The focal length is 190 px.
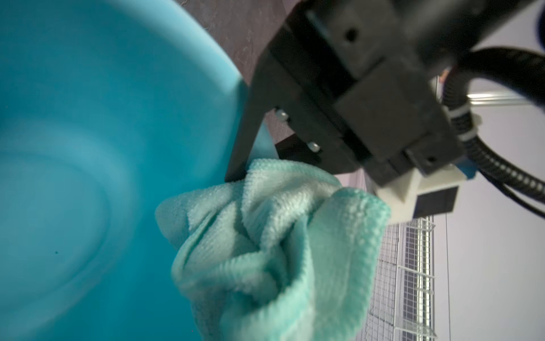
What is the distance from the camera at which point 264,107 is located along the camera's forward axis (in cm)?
7.9

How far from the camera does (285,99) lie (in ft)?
0.249

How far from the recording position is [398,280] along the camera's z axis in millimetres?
558

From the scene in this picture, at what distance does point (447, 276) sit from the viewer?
1.671 ft

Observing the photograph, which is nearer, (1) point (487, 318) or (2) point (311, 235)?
(2) point (311, 235)

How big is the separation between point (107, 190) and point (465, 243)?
0.768 metres

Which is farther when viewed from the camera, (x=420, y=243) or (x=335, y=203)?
(x=420, y=243)

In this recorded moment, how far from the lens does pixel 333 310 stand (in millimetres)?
53

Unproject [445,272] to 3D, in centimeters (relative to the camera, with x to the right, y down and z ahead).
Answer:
(46.6, 26.6, 51.5)

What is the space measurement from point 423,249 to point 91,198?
731 mm

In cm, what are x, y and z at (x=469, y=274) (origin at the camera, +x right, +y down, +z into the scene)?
(50.8, 26.2, 49.3)

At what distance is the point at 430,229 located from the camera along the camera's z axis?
0.561 m

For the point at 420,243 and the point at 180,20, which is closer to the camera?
the point at 180,20

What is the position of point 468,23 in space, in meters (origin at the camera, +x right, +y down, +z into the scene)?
(0.062, -0.042, 0.061)

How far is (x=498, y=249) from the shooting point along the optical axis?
488mm

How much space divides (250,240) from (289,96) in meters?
0.052

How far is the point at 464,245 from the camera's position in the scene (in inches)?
20.38

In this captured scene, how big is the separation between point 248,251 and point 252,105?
0.171 feet

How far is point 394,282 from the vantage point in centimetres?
56.0

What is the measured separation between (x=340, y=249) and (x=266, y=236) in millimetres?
22

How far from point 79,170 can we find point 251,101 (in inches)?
5.19
